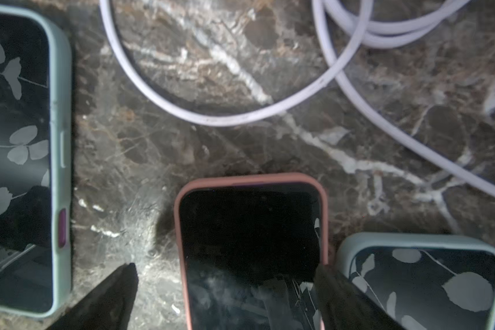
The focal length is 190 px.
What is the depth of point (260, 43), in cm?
9.4
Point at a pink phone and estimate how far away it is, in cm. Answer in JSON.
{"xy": [252, 223], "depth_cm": 9.8}
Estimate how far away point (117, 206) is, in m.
0.109
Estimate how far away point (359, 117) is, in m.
0.097
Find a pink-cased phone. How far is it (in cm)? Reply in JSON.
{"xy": [288, 177], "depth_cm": 9.5}
